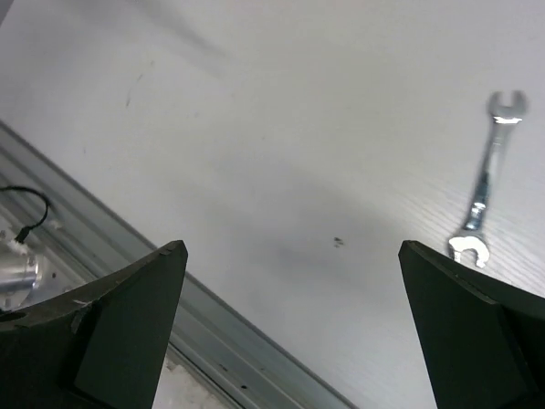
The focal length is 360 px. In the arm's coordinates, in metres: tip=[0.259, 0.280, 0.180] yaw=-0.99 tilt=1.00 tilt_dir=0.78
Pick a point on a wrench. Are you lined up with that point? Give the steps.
Wrench: at (467, 239)
Where the gripper would land, going straight down: (356, 243)
Gap right in the image ≈ 0.096 m
Gap up in the image ≈ 0.002 m
Image right, in the arm's axes = (cos(yaw), sin(yaw)) = (cos(-0.99), sin(-0.99)) = (0.549, -0.836)
Image up, in the arm's axes = (-sin(yaw), cos(yaw)) = (0.836, 0.549)
Move = gap right × image right + gap up × image up = 0.096 × (0.549, -0.836) + 0.002 × (0.836, 0.549) = (0.054, -0.079) m
Target = tip + move = (0.259, 0.280) + (0.054, -0.079) = (0.313, 0.201) m
Length of the move = √(0.054² + (-0.079)²) = 0.096 m
Lined up (within 0.02 m)? 0.096 ≥ 0.02, so no
